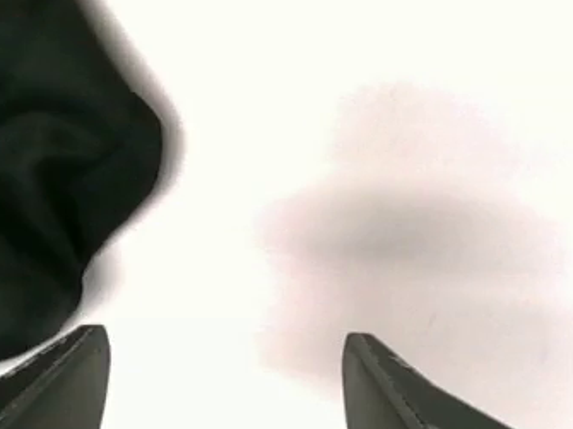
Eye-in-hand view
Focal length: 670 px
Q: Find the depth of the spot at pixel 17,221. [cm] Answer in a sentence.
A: The spot at pixel 17,221 lies at roughly 27.8 centimeters from the camera.
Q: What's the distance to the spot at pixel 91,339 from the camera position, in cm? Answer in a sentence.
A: The spot at pixel 91,339 lies at roughly 13.2 centimeters from the camera.
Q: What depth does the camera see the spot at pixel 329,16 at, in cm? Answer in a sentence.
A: Seen from the camera, the spot at pixel 329,16 lies at a depth of 24.4 centimeters.
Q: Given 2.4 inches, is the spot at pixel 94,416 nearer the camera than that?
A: no
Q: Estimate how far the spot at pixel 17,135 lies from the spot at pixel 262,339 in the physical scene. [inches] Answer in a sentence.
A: The vector from the spot at pixel 262,339 to the spot at pixel 17,135 has a length of 5.3 inches.
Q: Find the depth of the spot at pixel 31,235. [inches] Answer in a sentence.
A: The spot at pixel 31,235 has a depth from the camera of 11.0 inches.
